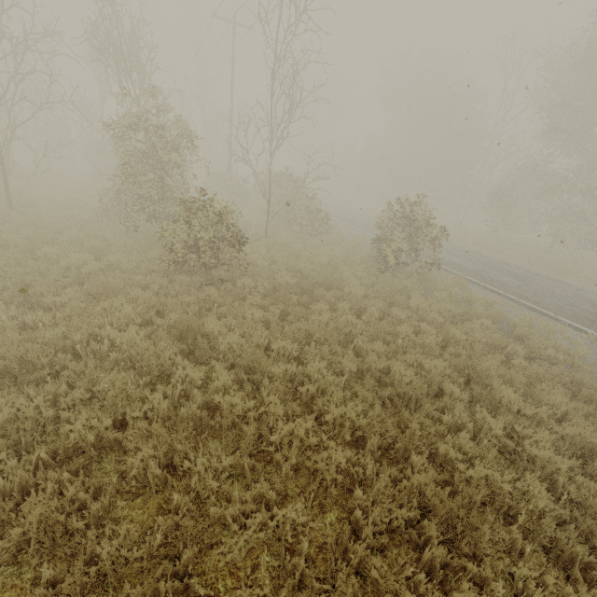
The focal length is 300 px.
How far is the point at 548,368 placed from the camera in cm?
711

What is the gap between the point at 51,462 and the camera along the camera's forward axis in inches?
144

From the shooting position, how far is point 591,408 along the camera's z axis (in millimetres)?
6172

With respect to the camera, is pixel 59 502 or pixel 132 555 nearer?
pixel 132 555

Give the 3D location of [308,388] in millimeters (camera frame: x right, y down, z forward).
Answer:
(183, 1680, 5570)

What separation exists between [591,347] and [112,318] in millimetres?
13309

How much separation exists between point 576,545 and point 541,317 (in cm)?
934

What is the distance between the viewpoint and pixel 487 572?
10.7ft

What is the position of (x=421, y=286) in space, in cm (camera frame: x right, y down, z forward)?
(457, -43, 1112)

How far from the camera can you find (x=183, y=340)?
6.14 metres

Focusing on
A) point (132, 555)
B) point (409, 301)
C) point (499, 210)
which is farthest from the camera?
point (499, 210)

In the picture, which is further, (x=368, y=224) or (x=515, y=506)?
(x=368, y=224)

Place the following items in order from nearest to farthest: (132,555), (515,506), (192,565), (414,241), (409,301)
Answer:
(132,555) < (192,565) < (515,506) < (409,301) < (414,241)

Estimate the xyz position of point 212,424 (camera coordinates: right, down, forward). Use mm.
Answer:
(-1315, 1927, 4551)

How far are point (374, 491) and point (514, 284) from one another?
13.7 meters

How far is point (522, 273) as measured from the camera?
15852 millimetres

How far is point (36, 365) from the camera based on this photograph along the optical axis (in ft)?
15.6

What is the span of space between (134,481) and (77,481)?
61cm

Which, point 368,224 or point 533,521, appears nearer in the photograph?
point 533,521

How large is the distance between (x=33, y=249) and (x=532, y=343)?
1427cm

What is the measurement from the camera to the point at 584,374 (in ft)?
22.7

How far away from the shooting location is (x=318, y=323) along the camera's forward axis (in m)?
7.73
